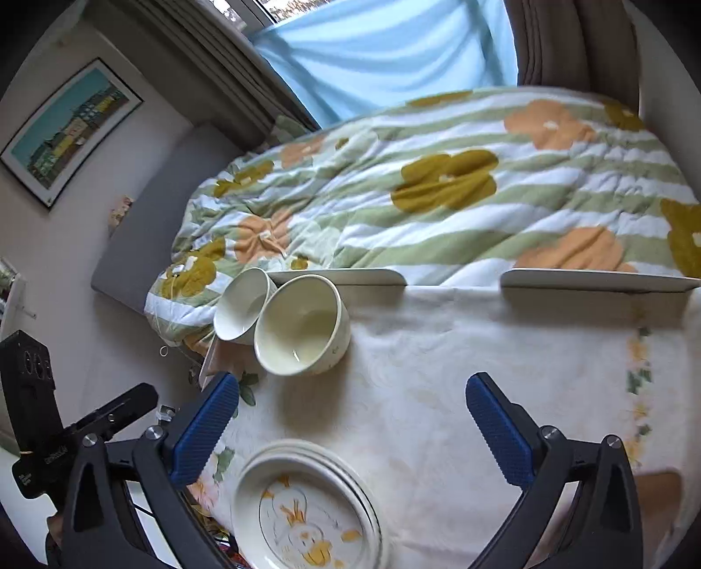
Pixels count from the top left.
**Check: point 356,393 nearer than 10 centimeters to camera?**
Nope

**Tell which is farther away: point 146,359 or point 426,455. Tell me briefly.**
My answer is point 146,359.

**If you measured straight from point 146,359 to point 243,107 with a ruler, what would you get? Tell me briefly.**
Around 135.8 centimeters.

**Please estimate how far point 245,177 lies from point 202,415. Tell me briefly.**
Roughly 120.4 centimeters.

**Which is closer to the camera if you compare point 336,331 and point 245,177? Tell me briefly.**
Point 336,331, I think.

